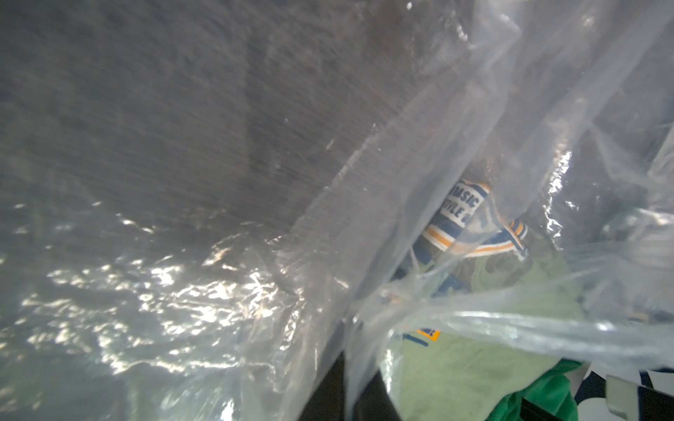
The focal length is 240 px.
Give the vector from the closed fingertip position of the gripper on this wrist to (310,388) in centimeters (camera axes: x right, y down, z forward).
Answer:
(-1.7, 5.5, 5.0)

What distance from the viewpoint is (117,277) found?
0.09 m

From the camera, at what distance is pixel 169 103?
0.08 meters

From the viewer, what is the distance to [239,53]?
0.09m

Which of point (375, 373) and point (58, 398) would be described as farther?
point (58, 398)

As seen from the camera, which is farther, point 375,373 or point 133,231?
point 133,231

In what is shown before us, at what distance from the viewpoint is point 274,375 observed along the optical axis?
0.14m

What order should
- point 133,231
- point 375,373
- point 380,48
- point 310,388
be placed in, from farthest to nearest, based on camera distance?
1. point 310,388
2. point 380,48
3. point 133,231
4. point 375,373

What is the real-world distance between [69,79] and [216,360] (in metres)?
0.12

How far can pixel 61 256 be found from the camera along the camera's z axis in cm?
7.9

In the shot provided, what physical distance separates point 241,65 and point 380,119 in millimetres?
68

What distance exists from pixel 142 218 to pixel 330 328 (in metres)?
0.11

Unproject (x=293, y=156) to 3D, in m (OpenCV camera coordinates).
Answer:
(-0.020, -0.021, 0.108)

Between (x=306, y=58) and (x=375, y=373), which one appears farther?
(x=306, y=58)

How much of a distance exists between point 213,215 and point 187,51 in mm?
57

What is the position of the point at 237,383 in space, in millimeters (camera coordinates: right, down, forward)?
(-54, 90, 128)

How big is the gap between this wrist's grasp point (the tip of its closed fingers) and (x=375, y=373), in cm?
3.0

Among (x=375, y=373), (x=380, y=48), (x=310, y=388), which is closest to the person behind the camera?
(x=375, y=373)

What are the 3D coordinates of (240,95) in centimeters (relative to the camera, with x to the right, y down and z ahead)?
(-3.8, -4.1, 9.3)

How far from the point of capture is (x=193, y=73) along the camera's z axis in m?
0.08

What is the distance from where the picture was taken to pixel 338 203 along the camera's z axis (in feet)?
0.42

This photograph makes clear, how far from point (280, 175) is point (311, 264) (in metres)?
0.05

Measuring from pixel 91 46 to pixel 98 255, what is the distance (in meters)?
0.06

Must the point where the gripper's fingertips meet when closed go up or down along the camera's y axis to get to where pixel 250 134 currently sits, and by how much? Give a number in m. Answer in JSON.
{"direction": "up", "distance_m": 0.078}

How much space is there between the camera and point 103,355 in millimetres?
92

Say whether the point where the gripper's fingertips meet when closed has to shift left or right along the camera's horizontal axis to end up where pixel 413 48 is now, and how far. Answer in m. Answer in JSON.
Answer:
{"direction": "right", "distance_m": 0.038}

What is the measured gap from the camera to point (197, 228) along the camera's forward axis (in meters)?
0.10
